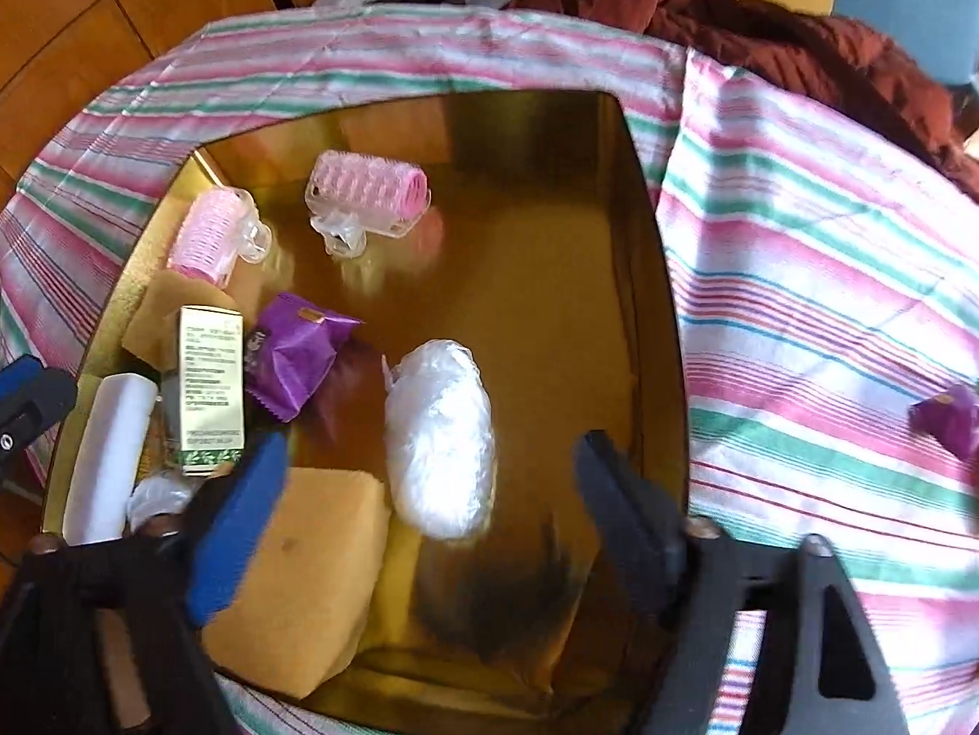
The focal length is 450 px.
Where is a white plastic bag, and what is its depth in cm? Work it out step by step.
Position in the image: (443, 437)
Opposite edges: (385, 444), (494, 436)
Size in the image = sqrt((494 - 385)^2 + (444 - 436)^2) = 109 px
Actual size ≈ 3.8 cm
Depth = focal length * actual size / size in the image = 450 * 3.8 / 109 = 15.7 cm
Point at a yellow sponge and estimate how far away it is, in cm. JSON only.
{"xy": [293, 575], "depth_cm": 11.8}
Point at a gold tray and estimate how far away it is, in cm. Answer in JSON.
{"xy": [642, 209], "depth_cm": 16.9}
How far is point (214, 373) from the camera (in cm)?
17.8
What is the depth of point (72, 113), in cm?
60.5
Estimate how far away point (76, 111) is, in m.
0.612
